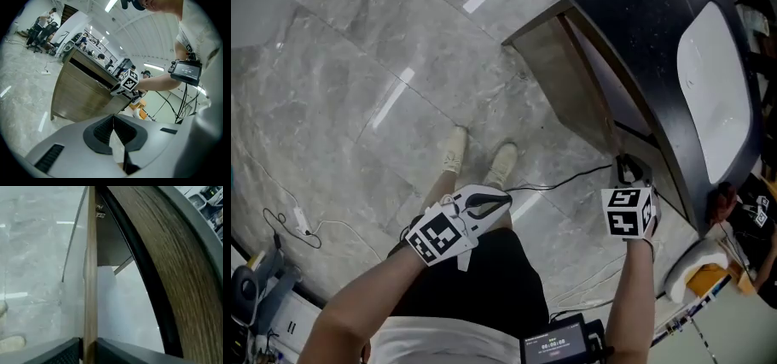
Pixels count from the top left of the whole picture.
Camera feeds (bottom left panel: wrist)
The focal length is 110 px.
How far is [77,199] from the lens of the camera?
4.233 feet

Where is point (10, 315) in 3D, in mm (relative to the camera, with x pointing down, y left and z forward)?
(250, 632, 483)

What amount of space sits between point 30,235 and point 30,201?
577 mm

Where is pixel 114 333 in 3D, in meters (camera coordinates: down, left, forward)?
(0.323, -0.027, 0.560)

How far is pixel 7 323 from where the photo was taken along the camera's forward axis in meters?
0.45

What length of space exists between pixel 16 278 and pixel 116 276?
0.81 metres

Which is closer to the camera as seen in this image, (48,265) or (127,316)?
(127,316)

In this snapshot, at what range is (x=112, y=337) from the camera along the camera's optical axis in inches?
21.43

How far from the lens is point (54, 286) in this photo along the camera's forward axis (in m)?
0.71

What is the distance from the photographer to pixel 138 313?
94.3cm

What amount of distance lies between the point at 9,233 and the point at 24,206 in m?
0.45

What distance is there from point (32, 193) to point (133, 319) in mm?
1836

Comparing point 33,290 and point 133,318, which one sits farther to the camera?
point 133,318

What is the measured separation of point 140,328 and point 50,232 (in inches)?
46.78

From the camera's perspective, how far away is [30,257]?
0.70 meters

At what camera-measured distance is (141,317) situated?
0.94 m

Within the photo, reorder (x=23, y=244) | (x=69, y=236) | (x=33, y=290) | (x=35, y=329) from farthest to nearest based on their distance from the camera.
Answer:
(x=69, y=236) > (x=23, y=244) > (x=33, y=290) > (x=35, y=329)

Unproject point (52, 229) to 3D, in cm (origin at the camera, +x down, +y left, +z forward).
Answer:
(-44.1, 53.6, 90.4)

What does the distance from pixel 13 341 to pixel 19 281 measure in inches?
16.04

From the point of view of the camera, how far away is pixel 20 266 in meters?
0.64

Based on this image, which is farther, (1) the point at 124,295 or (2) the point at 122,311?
(1) the point at 124,295

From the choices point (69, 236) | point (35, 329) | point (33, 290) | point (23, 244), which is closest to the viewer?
point (35, 329)

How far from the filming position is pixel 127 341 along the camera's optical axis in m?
0.57
